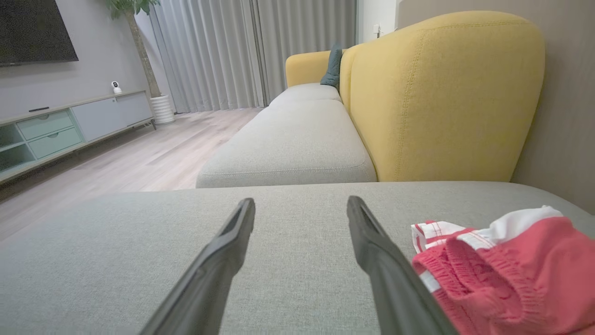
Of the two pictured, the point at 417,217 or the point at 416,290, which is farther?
the point at 417,217

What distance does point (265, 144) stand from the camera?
778mm

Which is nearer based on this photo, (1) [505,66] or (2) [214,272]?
(2) [214,272]

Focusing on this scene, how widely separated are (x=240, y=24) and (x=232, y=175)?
11.602ft

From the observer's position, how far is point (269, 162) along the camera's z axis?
69.0 centimetres

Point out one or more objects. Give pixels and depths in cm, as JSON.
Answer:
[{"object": "low sideboard", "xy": [69, 125], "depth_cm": 190.7}, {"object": "garment", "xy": [506, 269], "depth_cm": 16.5}]

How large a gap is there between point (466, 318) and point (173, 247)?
1.183 feet

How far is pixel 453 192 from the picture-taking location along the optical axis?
416mm

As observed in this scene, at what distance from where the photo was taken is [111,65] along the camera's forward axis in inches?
105.04

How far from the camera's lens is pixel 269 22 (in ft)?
10.64

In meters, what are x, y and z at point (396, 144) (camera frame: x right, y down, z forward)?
(0.244, -0.102, 0.565)

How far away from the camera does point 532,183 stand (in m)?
0.50

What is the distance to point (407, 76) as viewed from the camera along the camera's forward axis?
493 mm

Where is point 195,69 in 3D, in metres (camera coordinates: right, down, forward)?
(-1.642, -1.881, 3.635)

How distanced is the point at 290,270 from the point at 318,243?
0.06m

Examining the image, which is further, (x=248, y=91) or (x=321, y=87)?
(x=248, y=91)

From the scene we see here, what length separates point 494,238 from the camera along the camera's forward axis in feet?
0.62

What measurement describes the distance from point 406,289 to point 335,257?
23.2 centimetres
